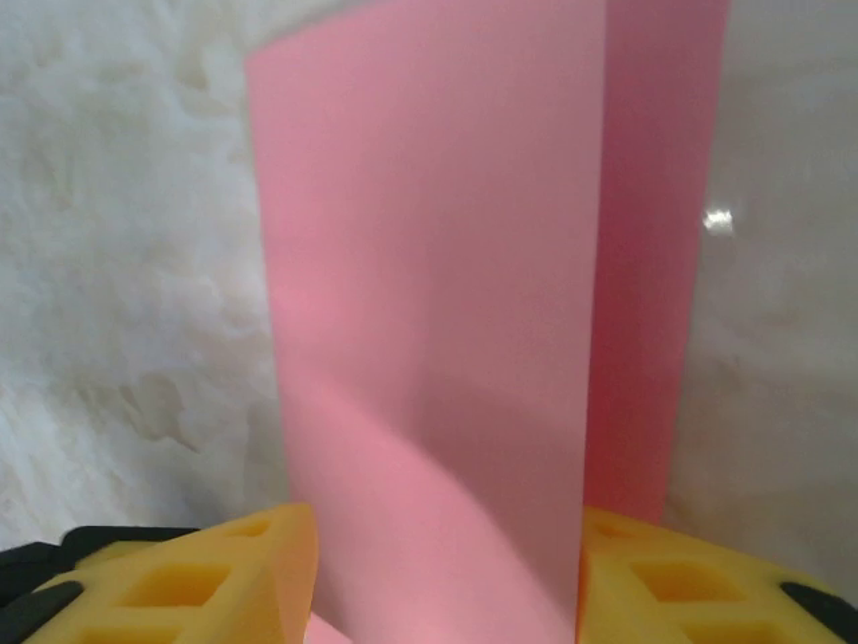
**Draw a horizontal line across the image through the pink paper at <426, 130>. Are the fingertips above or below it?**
Below

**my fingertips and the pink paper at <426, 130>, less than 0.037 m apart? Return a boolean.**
False

